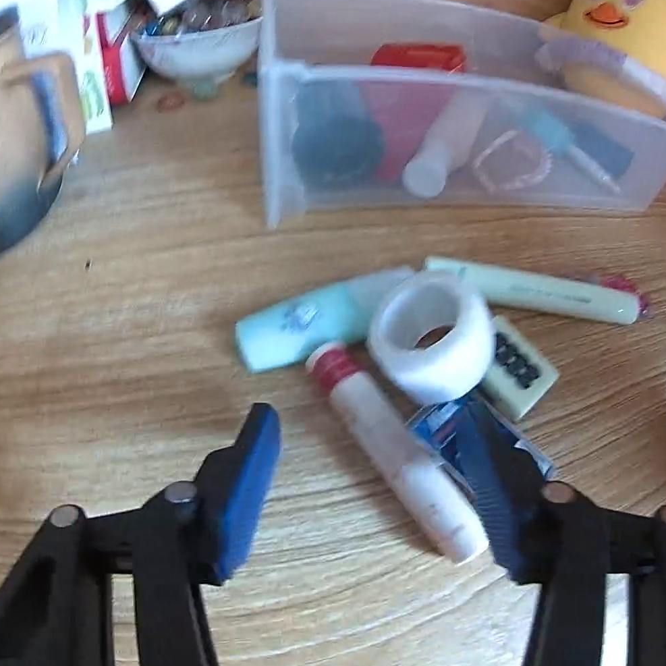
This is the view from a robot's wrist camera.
Horizontal direction for moving the white tube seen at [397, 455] to the yellow plush chick? (left/right)
a: left
b: right
=> b
Which direction, right or left, gets the yellow plush chick over to the white tape roll?
a: right
b: left
=> b
Please say whether the white tape roll is too wide for gripper fingers that open to 2 centimetres.
a: Yes
b: No
=> a
relative to the white tube, is the yellow plush chick down or up in the photo
a: down
b: up
=> b
